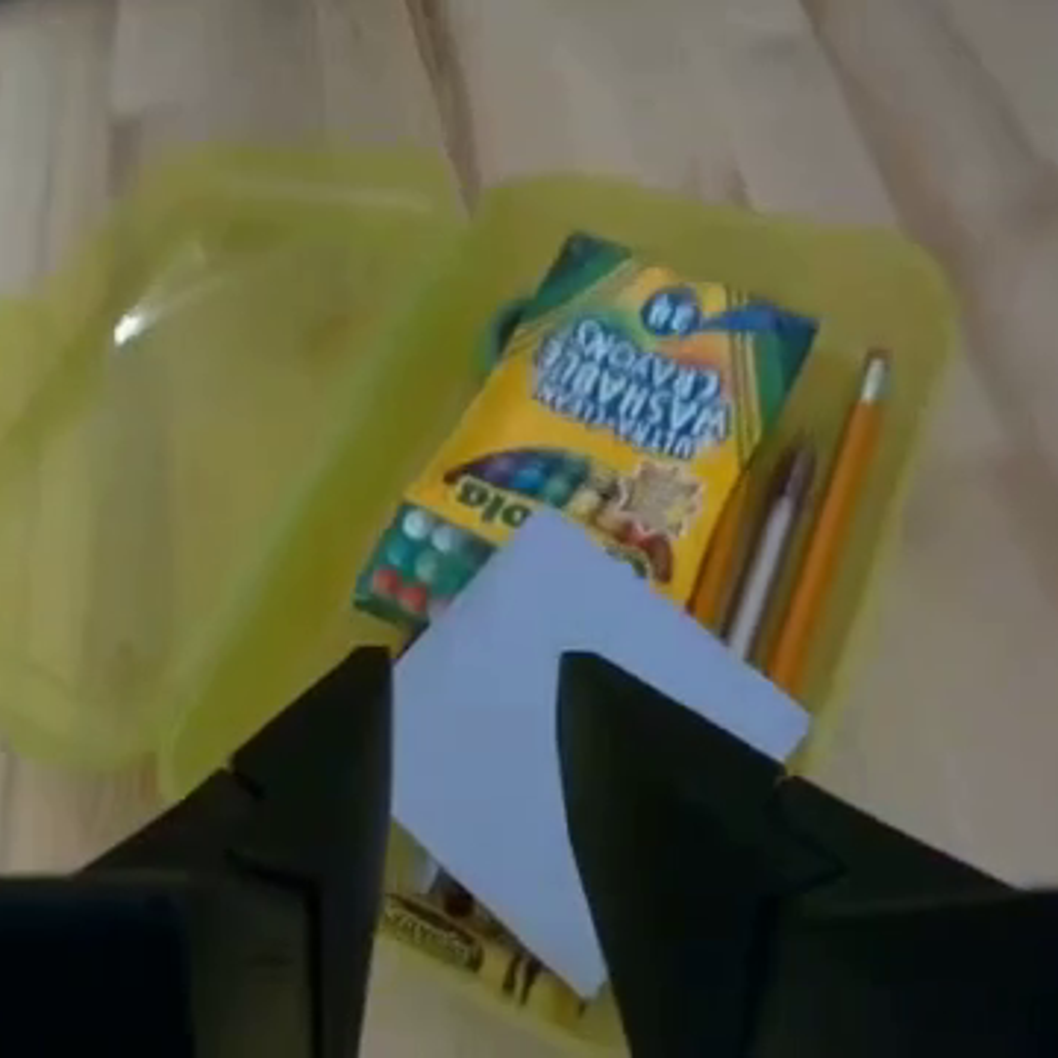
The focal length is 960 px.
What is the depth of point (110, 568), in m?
0.298
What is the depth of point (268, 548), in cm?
29.1
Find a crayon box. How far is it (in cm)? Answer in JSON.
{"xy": [618, 412], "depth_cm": 24.9}
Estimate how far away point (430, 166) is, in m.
0.353
